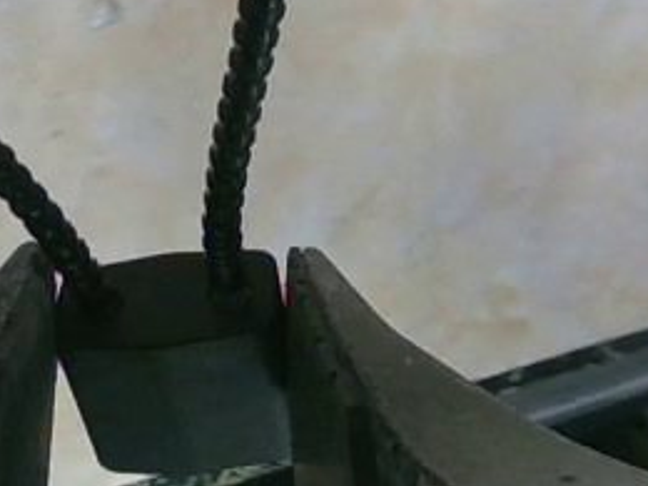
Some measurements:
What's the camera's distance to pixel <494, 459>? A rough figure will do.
Approximately 8 centimeters
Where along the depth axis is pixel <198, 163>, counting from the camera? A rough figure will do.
Approximately 28 centimeters
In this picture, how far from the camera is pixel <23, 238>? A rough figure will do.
Approximately 25 centimeters
